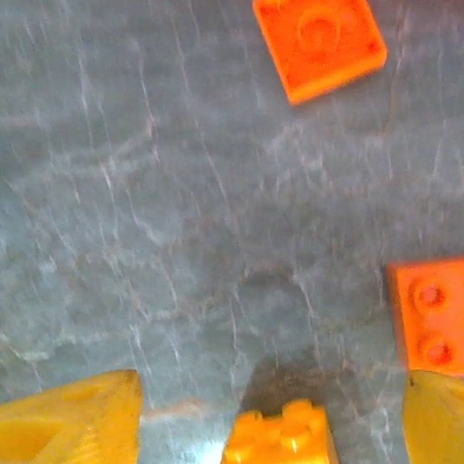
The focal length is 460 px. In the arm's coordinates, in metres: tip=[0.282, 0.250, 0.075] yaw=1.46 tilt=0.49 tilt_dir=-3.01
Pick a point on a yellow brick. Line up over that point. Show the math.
Yellow brick: pixel (279, 457)
Going straight down, the gripper lands at: (295, 330)
Offset right in the image: about -0.002 m
Offset up in the image: about -0.028 m
Image right, in the arm's axes = (cos(yaw), sin(yaw)) = (cos(1.46), sin(1.46)) = (0.111, 0.994)
Image up, in the arm's axes = (-sin(yaw), cos(yaw)) = (-0.994, 0.111)
Move = offset right * image right + offset up * image up = -0.002 * (0.111, 0.994) + (-0.028) * (-0.994, 0.111) = (0.028, -0.005) m
Target = tip + move = (0.282, 0.250) + (0.028, -0.005) = (0.310, 0.245) m
Distance to move = sqrt(0.028^2 + (-0.005)^2) = 0.028 m
Lined up to begin with (within 0.02 m)? 0.028 >= 0.02, so no
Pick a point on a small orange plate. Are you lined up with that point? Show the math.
Small orange plate: pixel (318, 30)
Going straight down, the gripper lands at: (295, 330)
Offset right in the image: about 0.008 m
Offset up in the image: about 0.093 m
Image right, in the arm's axes = (cos(yaw), sin(yaw)) = (cos(1.46), sin(1.46)) = (0.111, 0.994)
Image up, in the arm's axes = (-sin(yaw), cos(yaw)) = (-0.994, 0.111)
Move = offset right * image right + offset up * image up = 0.008 * (0.111, 0.994) + 0.093 * (-0.994, 0.111) = (-0.092, 0.018) m
Target = tip + move = (0.282, 0.250) + (-0.092, 0.018) = (0.190, 0.268) m
Distance to move = sqrt((-0.092)^2 + 0.018^2) = 0.094 m
Lined up (within 0.02 m)? 0.094 >= 0.02, so no
